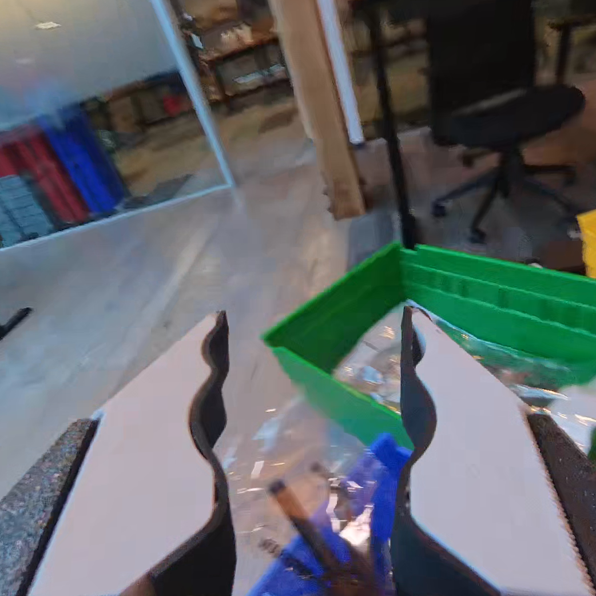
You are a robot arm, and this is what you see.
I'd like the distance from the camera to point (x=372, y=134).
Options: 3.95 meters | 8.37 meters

3.95 meters

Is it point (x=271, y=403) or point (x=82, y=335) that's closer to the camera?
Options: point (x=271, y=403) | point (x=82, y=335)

point (x=271, y=403)

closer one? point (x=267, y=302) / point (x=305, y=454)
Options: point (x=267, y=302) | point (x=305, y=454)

point (x=305, y=454)

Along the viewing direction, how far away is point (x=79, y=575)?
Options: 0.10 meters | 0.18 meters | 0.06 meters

0.06 meters

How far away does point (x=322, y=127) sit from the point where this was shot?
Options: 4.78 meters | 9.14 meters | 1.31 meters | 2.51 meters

2.51 meters

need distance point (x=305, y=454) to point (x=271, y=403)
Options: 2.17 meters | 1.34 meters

1.34 meters

